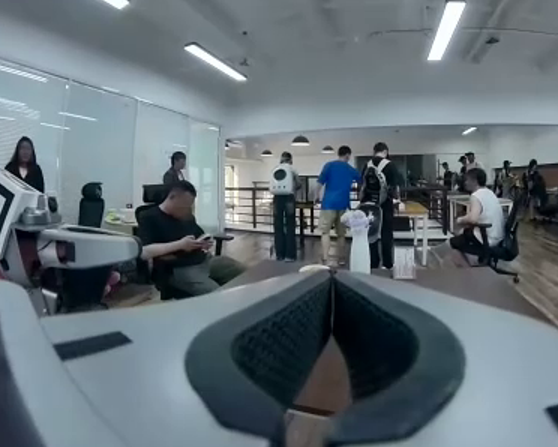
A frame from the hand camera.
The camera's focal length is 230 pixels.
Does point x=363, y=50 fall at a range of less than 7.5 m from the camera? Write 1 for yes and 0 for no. 1
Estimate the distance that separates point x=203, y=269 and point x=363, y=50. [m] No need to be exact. 4.3
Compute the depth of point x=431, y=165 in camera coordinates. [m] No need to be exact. 4.5
